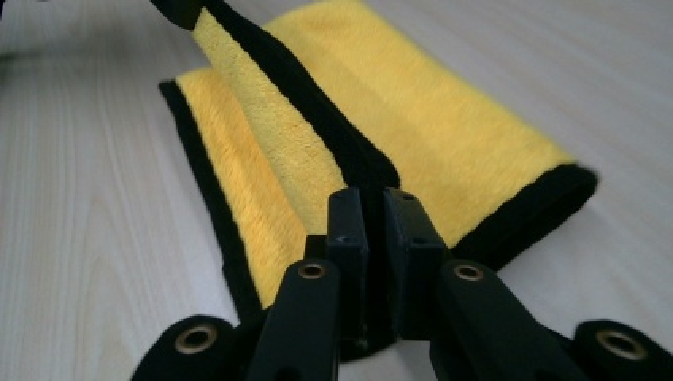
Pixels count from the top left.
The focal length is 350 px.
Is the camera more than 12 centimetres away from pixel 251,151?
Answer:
yes
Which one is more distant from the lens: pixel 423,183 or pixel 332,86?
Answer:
pixel 332,86
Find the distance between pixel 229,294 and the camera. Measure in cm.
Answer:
about 14.4 centimetres
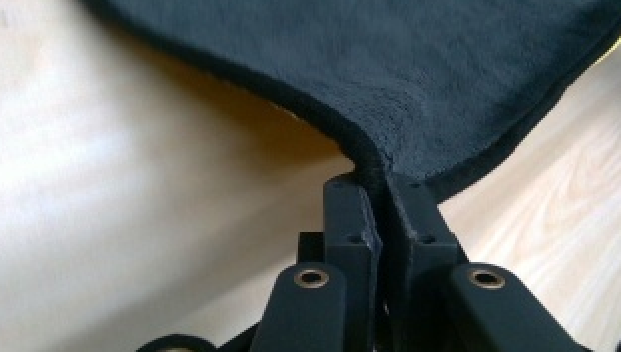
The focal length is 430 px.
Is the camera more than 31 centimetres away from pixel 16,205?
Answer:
no
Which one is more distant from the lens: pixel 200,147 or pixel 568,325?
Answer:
pixel 568,325
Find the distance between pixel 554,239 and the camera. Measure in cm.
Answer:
about 23.3 centimetres
